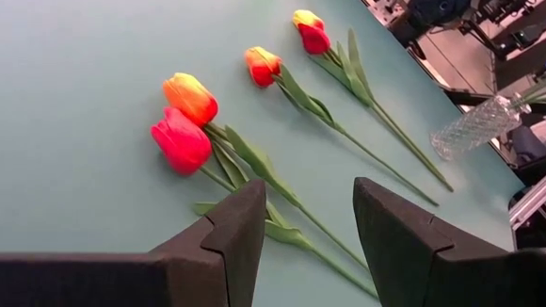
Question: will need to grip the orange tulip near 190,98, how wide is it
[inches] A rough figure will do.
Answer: 1 inch.

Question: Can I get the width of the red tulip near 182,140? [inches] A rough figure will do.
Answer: 1 inch.

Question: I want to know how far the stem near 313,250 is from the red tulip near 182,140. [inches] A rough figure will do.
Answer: 5 inches.

